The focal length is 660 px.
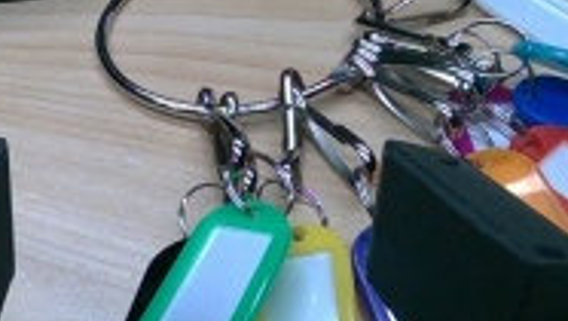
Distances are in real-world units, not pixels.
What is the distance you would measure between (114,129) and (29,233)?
0.039 m

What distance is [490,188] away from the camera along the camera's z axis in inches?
3.72

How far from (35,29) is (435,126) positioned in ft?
0.406

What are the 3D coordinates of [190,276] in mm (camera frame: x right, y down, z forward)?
(-19, 23, 133)

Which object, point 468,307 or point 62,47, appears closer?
point 468,307

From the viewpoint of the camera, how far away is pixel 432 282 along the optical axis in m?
0.093

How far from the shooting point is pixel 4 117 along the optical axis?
17.5 centimetres

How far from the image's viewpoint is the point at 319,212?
0.158 metres

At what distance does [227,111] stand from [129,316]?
0.199ft

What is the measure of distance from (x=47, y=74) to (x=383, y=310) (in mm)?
115

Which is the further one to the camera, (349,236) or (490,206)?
(349,236)

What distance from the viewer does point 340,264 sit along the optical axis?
142 millimetres

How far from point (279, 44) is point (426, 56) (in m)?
0.043

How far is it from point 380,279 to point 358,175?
5.0 centimetres

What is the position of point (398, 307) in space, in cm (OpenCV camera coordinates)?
(1.6, 2.1, 10.1)

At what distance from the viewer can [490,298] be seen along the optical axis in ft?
0.270

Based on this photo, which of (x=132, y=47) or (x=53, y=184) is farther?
(x=132, y=47)

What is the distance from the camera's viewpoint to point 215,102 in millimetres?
175

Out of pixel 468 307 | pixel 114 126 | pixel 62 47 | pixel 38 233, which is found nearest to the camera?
pixel 468 307

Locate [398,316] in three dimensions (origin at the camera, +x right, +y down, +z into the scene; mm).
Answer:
(16, 22, 101)

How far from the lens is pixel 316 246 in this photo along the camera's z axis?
0.145 meters

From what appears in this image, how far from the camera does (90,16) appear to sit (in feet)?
0.685

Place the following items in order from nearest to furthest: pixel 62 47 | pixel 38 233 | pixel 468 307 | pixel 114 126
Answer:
1. pixel 468 307
2. pixel 38 233
3. pixel 114 126
4. pixel 62 47
